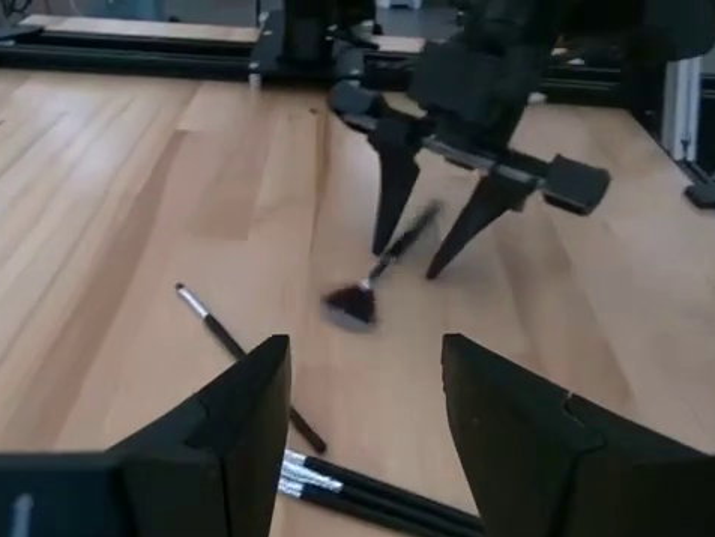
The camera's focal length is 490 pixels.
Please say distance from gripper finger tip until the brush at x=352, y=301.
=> ~19.5 centimeters
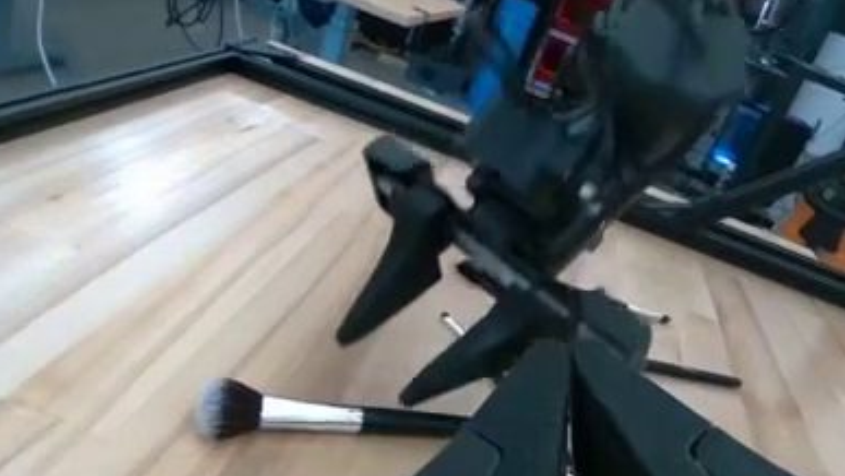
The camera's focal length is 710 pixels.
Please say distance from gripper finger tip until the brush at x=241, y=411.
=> ~23.8 centimeters
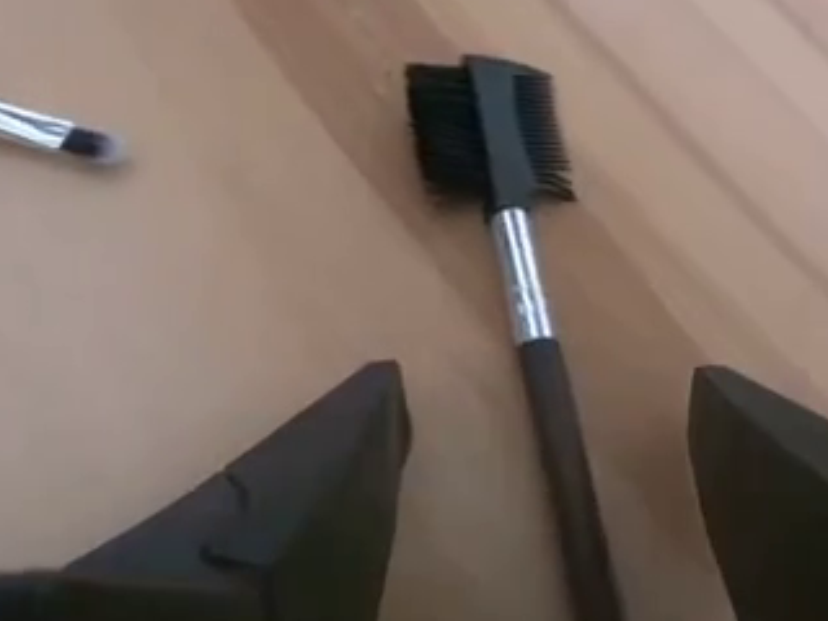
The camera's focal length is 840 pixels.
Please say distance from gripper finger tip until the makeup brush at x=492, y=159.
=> ~3.6 centimeters
